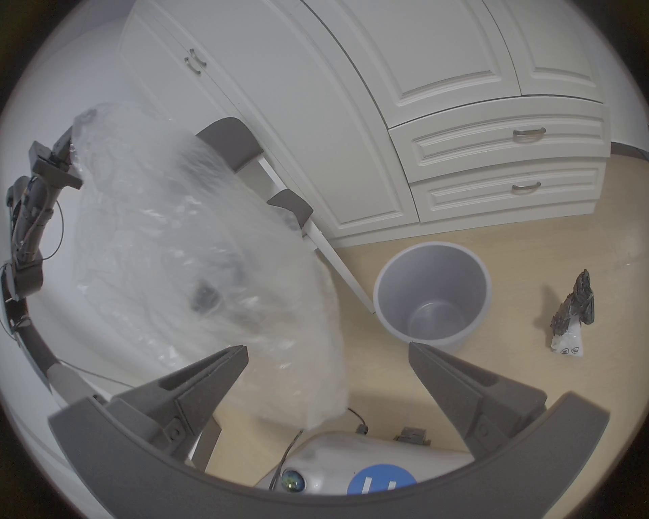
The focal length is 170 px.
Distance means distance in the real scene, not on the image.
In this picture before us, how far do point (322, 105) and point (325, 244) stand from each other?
411mm

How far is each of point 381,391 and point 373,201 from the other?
62.8 cm

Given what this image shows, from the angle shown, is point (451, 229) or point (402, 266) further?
point (451, 229)

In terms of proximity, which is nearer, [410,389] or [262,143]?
[410,389]

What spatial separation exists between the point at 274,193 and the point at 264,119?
32.0 centimetres

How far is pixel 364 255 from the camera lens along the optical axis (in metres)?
0.802

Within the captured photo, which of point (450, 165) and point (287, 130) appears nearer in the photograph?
point (450, 165)

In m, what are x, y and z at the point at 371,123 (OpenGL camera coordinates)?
(0.135, 0.387, -0.410)

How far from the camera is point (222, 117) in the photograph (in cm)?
49.4

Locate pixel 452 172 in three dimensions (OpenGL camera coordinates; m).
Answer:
(0.381, 0.262, -0.417)

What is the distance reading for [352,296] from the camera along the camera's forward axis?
0.690 metres

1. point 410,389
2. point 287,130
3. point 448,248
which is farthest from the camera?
point 287,130

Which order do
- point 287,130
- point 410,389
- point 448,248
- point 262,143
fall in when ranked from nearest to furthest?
1. point 448,248
2. point 410,389
3. point 287,130
4. point 262,143

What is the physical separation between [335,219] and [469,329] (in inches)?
25.70

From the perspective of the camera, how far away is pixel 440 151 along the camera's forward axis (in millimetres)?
387

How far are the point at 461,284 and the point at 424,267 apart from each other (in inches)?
3.97

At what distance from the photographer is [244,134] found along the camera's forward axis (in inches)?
19.32

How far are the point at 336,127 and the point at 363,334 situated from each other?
66.5cm

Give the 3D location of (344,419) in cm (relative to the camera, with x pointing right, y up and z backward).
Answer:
(5.9, -46.3, -39.8)

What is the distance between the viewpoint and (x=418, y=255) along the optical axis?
1.255 ft

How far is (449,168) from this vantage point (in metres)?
0.411

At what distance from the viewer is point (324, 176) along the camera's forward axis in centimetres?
61.0

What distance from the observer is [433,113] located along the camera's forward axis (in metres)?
0.325
